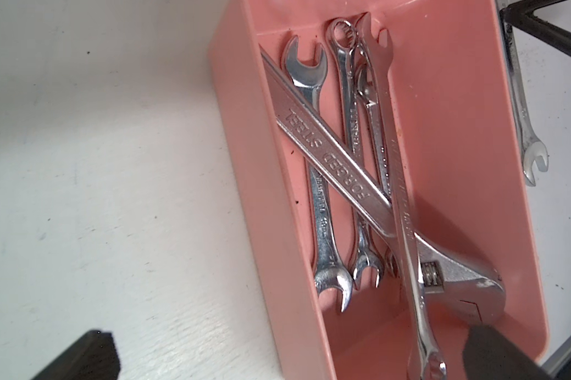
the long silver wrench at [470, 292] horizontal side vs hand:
right
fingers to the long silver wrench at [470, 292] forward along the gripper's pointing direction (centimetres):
11.0
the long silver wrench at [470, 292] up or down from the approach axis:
down
